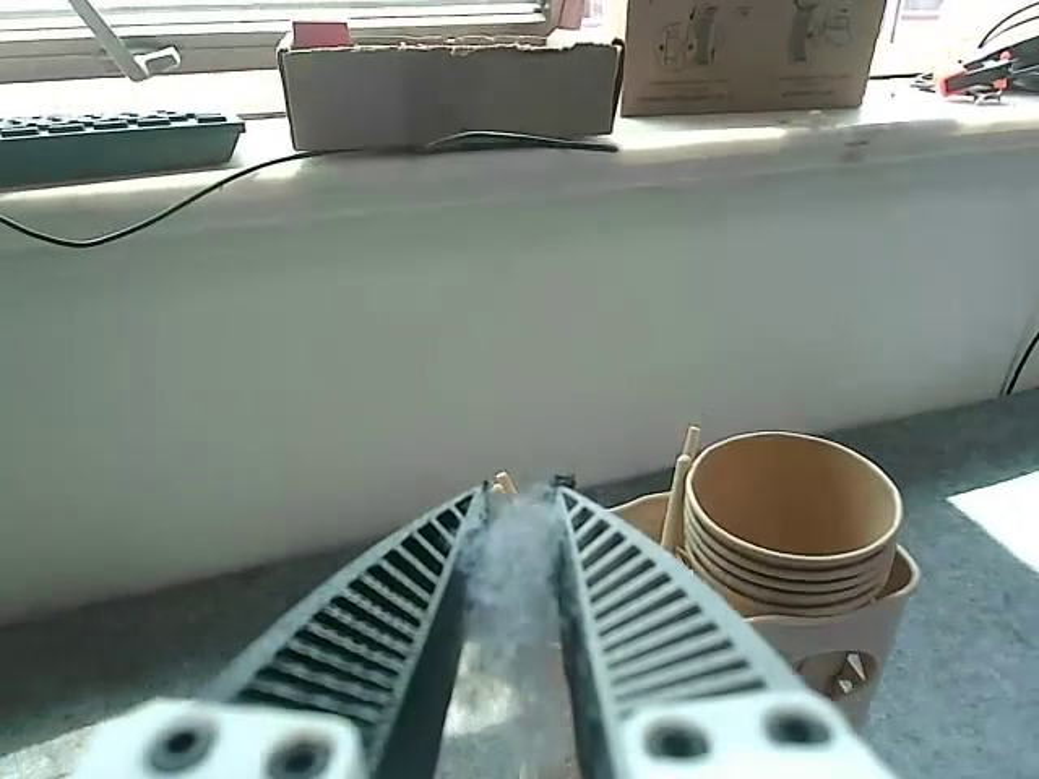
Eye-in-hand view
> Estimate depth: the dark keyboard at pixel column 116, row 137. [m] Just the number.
0.369
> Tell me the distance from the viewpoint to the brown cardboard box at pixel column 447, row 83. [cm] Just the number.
39.5
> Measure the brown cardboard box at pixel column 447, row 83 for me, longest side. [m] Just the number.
0.181
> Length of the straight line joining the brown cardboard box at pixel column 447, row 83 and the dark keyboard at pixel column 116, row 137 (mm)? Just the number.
170
